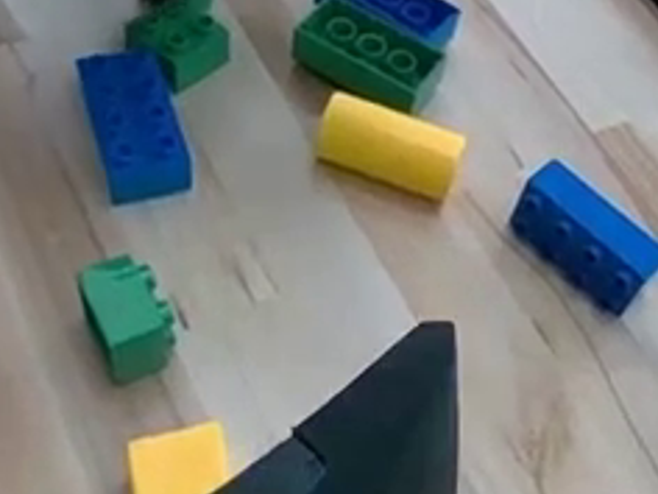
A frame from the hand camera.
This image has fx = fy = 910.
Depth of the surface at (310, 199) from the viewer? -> Roughly 392 mm
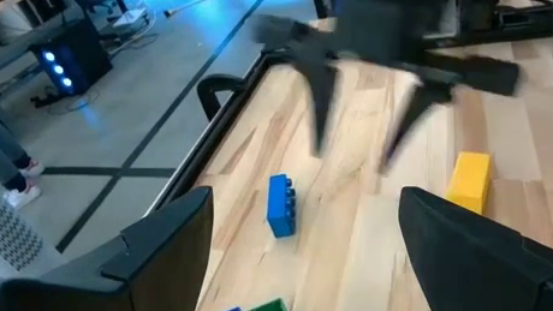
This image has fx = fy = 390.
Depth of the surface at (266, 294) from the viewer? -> Roughly 377 mm
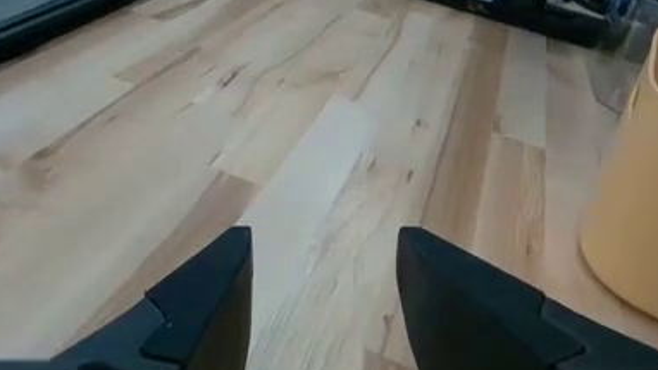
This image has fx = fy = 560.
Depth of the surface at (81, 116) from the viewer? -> Roughly 368 mm
